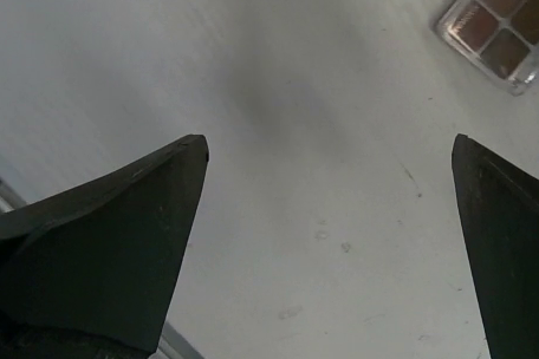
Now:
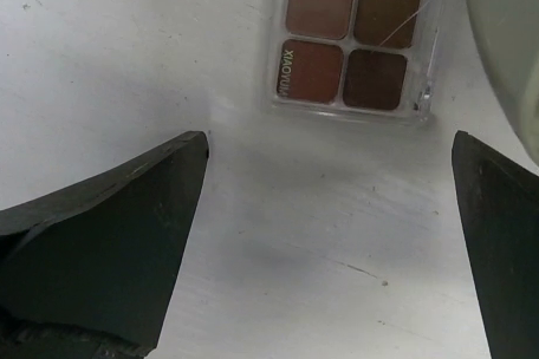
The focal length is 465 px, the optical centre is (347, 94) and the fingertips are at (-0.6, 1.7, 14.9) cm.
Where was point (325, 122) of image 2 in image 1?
[461, 62]
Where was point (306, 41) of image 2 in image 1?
[484, 8]
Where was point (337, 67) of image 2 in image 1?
[490, 33]
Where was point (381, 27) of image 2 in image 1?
[527, 24]
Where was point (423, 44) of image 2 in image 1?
out of view
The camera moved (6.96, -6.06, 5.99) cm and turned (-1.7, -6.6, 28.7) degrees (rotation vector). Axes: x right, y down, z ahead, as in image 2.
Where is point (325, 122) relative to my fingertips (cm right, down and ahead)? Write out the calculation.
In image 1: (461, 62)
Lens distortion: small
With the camera's turn undone = (461, 62) rotated by (1.7, 6.6, -28.7) degrees = (484, -19)
Disparity in x = 484 - 325 = 159 px
Pixels from centre = 484 - 347 = 137 px
Depth = (focal length * move right - pixels from centre * move ahead) / disparity = (465 * 6.96 - 137 * 5.99) / 159 = (3236.4 - 820.63) / 159 = 2415.77 / 159 = 15.2 cm
Right of the camera = (x - centre x) * depth / focal length = (325 - 347) * 15.2 / 465 = -0.7 cm
Down from the camera = (y - centre y) * depth / focal length = (122 - 94) * 15.2 / 465 = 0.9 cm
From the fingertips = (right, down, depth) - fingertips = (-0.7, 0.9, 15.2) - (-0.6, 1.7, 14.9) = (-0.1, -0.8, 0.3) cm
Would closing now pinch that exact spot? maybe
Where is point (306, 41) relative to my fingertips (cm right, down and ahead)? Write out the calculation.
In image 1: (484, 8)
Lens distortion: small
With the camera's turn undone = (484, 8) rotated by (1.7, 6.6, -28.7) degrees = (478, -80)
Disparity in x = 478 - 306 = 172 px
Pixels from centre = 478 - 347 = 131 px
Depth = (focal length * move right - pixels from centre * move ahead) / disparity = (465 * 6.96 - 131 * 5.99) / 172 = (3236.4 - 784.69) / 172 = 2451.71 / 172 = 14.3 cm
Right of the camera = (x - centre x) * depth / focal length = (306 - 347) * 14.3 / 465 = -1.3 cm
Down from the camera = (y - centre y) * depth / focal length = (41 - 94) * 14.3 / 465 = -1.6 cm
From the fingertips = (right, down, depth) - fingertips = (-1.3, -1.6, 14.3) - (-0.6, 1.7, 14.9) = (-0.7, -3.3, -0.6) cm
Would closing now pinch that exact spot? no
